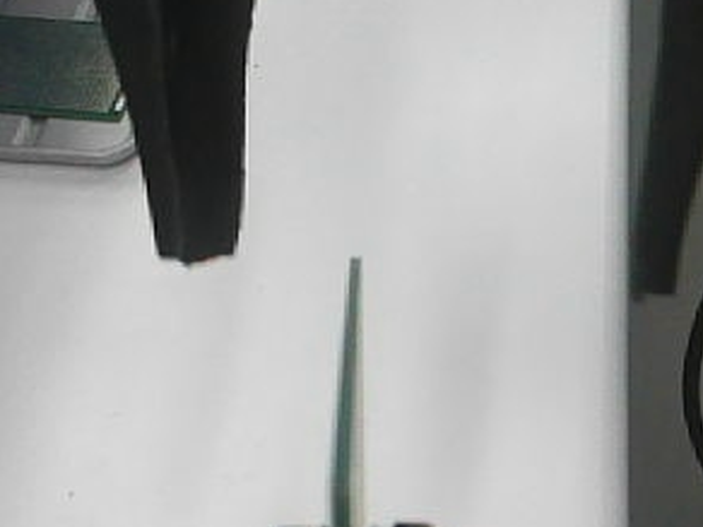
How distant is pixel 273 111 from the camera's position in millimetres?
476

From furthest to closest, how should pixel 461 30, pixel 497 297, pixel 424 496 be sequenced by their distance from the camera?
pixel 461 30 > pixel 497 297 > pixel 424 496

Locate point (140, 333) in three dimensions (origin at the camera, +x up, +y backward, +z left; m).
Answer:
(-0.024, -0.404, 0.072)

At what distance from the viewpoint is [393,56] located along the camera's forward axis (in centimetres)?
49.3

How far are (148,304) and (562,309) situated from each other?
143mm

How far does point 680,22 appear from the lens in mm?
163

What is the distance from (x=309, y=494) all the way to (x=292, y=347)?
0.06 meters

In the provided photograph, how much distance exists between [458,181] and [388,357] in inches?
3.35

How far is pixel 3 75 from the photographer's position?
499 mm

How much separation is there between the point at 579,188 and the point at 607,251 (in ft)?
0.10

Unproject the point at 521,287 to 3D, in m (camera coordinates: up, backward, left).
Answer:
(-0.008, -0.404, -0.058)

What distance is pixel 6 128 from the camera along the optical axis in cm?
47.8

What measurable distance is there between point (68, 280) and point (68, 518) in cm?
9.9

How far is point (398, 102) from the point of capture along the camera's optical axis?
1.553 feet

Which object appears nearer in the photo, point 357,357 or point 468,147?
point 357,357

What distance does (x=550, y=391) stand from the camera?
37.4cm

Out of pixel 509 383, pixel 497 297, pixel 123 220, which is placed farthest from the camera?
pixel 123 220

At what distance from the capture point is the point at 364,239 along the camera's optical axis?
0.42 metres

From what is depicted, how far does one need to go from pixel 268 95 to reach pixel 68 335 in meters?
0.14

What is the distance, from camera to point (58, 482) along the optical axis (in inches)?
14.37

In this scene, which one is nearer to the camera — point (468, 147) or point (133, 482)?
point (133, 482)

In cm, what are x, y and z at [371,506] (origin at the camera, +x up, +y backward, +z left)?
(-7.3, -35.1, -0.6)

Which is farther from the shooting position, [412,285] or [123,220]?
[123,220]
